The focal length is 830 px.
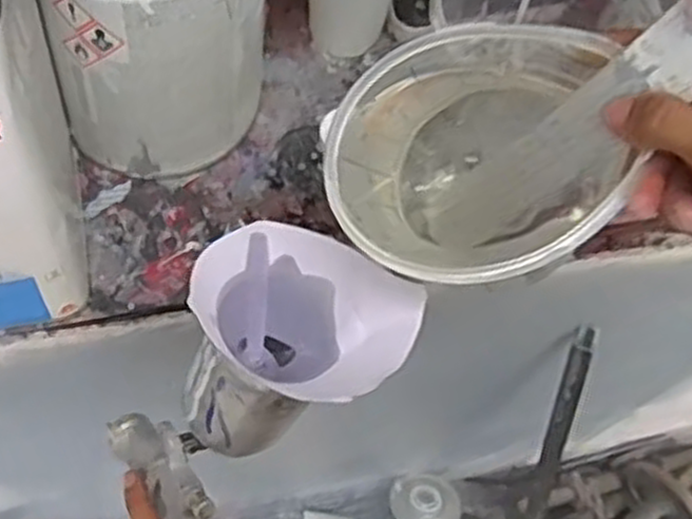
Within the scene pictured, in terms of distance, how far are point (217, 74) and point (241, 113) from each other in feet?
0.245

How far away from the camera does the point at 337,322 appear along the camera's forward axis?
50.8 cm

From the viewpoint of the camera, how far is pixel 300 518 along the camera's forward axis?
1460 mm

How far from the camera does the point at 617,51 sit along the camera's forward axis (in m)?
0.431

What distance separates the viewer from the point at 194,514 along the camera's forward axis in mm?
490

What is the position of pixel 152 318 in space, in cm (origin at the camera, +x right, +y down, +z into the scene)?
(-14.0, 4.2, 58.4)

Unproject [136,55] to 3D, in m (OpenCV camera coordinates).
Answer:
(-0.133, -0.130, 0.508)

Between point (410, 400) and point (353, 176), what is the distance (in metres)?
0.945

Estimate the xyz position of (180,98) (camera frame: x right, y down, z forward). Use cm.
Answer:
(-11.5, -11.2, 56.1)

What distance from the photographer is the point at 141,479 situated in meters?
0.533

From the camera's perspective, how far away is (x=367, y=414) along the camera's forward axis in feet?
4.543

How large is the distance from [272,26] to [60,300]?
0.319m

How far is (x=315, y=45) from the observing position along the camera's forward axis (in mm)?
711

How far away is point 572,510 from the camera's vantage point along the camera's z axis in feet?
4.770

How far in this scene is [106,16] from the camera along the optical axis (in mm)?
476
